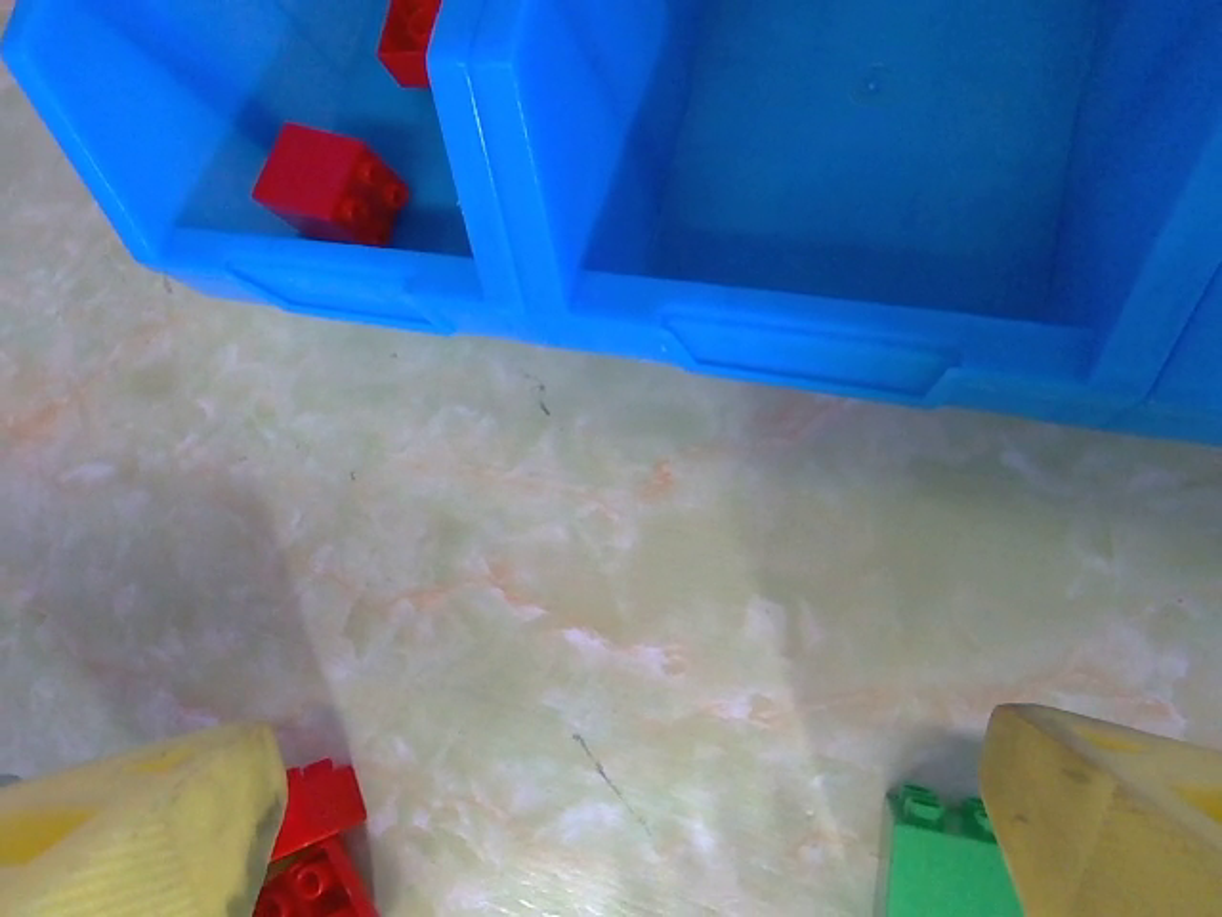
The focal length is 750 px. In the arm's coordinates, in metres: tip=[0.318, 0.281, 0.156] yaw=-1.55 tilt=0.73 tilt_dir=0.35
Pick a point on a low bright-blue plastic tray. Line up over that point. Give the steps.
Low bright-blue plastic tray: pixel (802, 344)
Where the gripper would land: (763, 688)
Error right in the image ≈ 0.022 m
Error up in the image ≈ 0.088 m
Image right, in the arm's axes = (cos(yaw), sin(yaw)) = (cos(-1.55), sin(-1.55)) = (0.021, -1.000)
Image up, in the arm's axes = (-sin(yaw), cos(yaw)) = (1.000, 0.021)
Move = error right × image right + error up × image up = 0.022 × (0.021, -1.000) + 0.088 × (1.000, 0.021) = (0.088, -0.020) m
Goal = tip + move = (0.318, 0.281) + (0.088, -0.020) = (0.406, 0.261) m
Length of the move = √(0.088² + (-0.020)²) = 0.090 m
Already lined up (within 0.02 m)? 0.090 ≥ 0.02, so no
